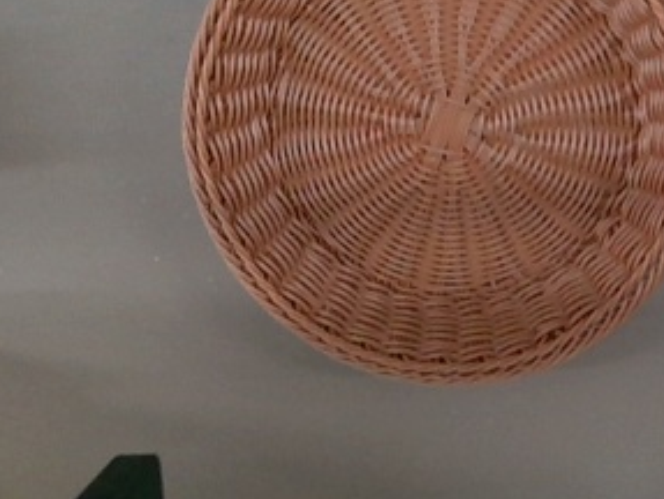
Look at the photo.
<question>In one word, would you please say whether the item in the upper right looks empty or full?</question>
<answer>Empty</answer>
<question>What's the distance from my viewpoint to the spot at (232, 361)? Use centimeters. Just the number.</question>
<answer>61.4</answer>
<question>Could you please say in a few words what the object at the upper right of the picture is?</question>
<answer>A woven wicker basket</answer>
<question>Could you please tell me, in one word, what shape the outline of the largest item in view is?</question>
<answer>Round</answer>
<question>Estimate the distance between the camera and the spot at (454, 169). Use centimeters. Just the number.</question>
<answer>53.8</answer>
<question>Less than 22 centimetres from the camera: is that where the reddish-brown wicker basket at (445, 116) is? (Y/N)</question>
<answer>N</answer>
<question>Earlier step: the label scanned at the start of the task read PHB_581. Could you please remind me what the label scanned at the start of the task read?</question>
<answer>The label scanned at the start read PHB_581.</answer>
